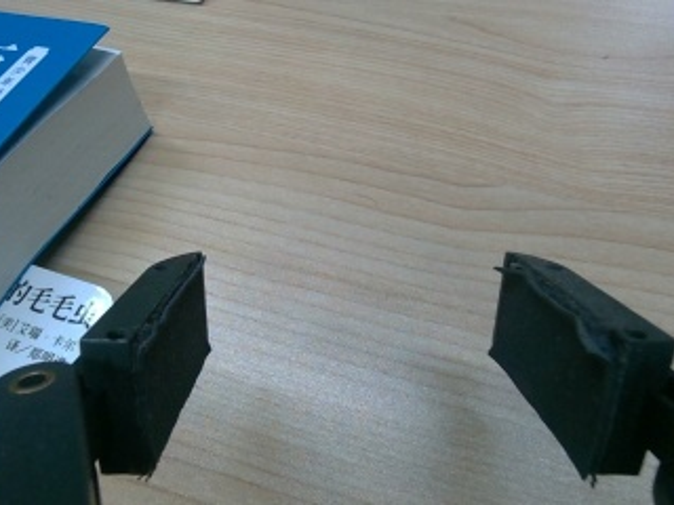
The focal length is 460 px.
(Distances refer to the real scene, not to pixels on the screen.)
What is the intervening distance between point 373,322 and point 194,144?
101 mm

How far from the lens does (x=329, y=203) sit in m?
0.16

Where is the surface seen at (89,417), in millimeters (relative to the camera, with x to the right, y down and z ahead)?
(-33, 22, 59)

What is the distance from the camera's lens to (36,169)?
0.431ft

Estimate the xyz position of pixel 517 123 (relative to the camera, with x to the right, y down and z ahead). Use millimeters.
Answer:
(68, -49, 177)

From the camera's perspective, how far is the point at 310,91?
0.19 m

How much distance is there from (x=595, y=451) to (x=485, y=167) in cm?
11.5

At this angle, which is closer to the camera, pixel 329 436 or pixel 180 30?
pixel 329 436

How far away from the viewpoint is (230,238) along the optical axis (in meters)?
0.15

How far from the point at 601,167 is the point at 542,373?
112mm

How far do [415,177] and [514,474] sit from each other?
0.319 ft

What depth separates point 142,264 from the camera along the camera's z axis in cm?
15.0

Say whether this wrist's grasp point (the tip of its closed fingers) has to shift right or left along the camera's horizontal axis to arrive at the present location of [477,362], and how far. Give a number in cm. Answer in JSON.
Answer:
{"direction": "right", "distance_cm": 3.6}

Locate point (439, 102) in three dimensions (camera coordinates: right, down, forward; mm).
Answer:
(41, -60, 185)

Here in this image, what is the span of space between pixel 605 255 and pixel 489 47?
0.11 meters

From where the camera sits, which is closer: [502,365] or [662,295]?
[502,365]

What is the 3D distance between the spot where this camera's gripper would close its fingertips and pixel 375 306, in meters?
0.03

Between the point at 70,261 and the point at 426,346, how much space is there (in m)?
0.12

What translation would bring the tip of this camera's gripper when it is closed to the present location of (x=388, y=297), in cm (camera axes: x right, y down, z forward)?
(1.3, 0.7, 2.8)

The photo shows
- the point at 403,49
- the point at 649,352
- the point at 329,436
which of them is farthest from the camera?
the point at 403,49

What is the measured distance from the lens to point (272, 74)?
0.20 m

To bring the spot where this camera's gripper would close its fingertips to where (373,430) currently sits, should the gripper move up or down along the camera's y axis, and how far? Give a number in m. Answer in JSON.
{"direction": "down", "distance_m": 0.040}

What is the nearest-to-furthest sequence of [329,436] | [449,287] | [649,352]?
[649,352] → [329,436] → [449,287]

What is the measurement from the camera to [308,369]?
130 millimetres

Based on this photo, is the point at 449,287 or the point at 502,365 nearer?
the point at 502,365

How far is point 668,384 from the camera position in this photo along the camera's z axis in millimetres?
68

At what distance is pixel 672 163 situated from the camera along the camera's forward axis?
0.543ft
